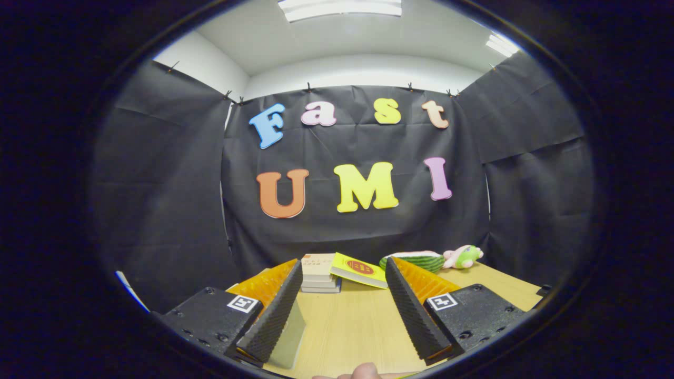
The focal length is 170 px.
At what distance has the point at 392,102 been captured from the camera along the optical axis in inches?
41.85

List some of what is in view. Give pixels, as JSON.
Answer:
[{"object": "wooden tabletop", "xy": [353, 326]}]

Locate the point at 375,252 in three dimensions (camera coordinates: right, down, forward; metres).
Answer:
(0.190, 0.376, 0.939)

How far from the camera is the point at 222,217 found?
898mm

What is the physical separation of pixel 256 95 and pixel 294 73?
0.463m

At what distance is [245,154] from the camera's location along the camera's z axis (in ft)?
3.278

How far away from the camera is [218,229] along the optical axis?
32.92 inches

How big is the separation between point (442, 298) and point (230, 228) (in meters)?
1.200

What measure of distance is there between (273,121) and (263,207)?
68.4cm

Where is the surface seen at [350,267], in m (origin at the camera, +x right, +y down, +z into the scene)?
(0.030, 0.325, 0.637)

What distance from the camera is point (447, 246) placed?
0.943m

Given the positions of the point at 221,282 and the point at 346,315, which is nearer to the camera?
the point at 346,315

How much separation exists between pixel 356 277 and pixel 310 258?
0.942ft

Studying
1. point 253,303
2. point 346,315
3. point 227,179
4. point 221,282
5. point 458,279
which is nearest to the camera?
point 253,303

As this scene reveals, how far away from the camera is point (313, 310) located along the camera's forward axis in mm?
474

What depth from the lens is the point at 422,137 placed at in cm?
102.0

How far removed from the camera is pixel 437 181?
3.225 ft

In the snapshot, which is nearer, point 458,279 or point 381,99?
point 458,279
